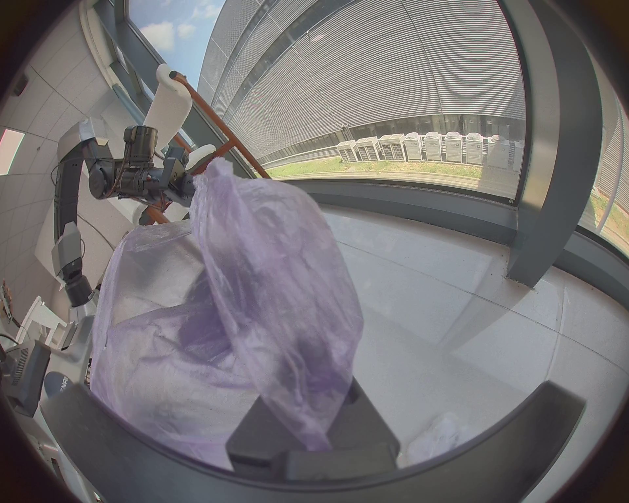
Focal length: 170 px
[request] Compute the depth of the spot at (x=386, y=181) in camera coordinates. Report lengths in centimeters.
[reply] 45.8 cm
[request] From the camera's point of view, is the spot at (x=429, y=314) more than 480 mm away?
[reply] No
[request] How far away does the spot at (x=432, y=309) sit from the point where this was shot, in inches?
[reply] 10.1 in
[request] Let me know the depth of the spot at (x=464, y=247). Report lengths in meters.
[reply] 0.283 m
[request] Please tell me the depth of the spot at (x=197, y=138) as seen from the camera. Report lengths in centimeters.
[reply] 85.9 cm
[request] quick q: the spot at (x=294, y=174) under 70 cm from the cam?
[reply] No
